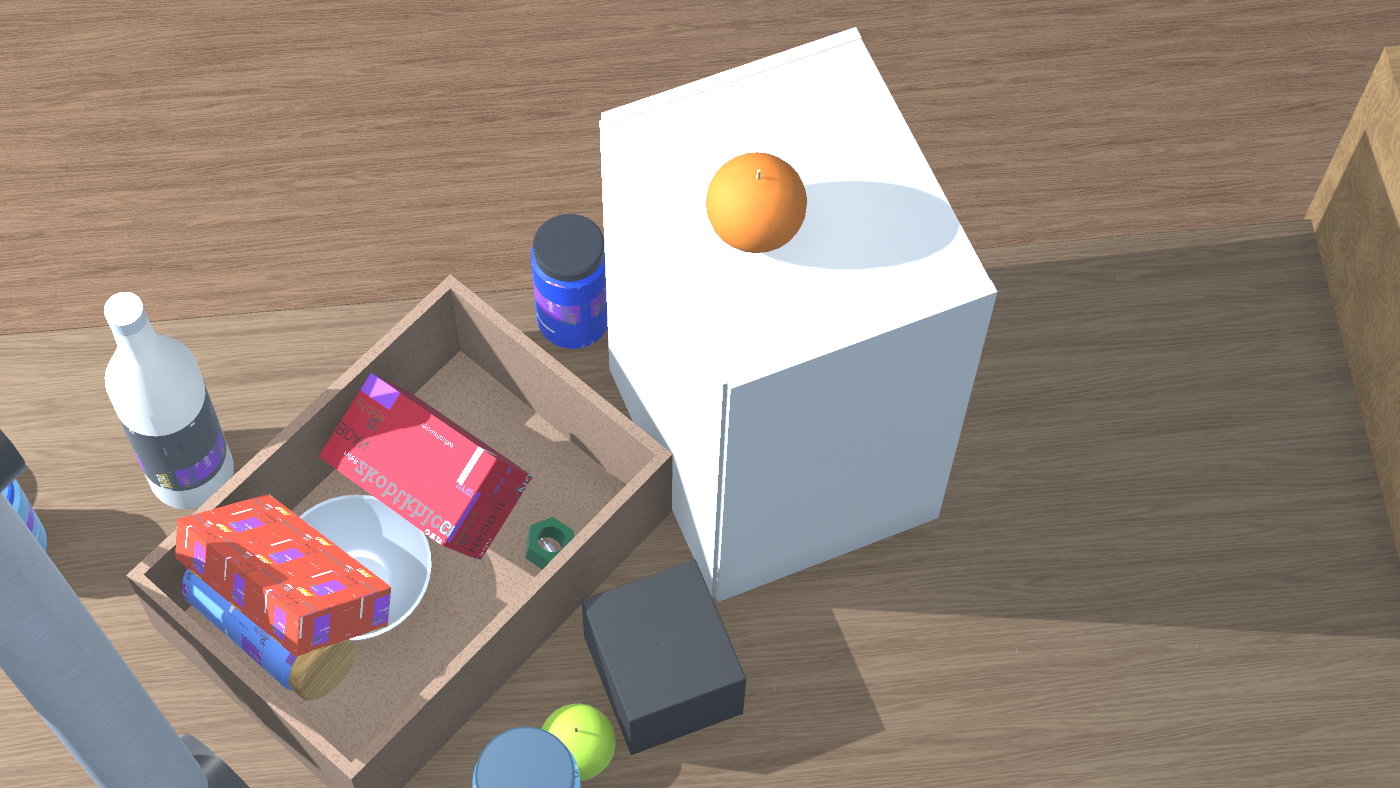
Comparing point (528, 284) with the bottle at (164, 408), the nearer to the camera is the bottle at (164, 408).
The depth of point (769, 43) is 335 centimetres.
From the viewpoint of this photo, the nut at (544, 531) is 208 centimetres away.
The distance from the camera to the jar at (570, 281) is 207 centimetres.
The camera is separated from the box at (663, 656) by 196 centimetres.
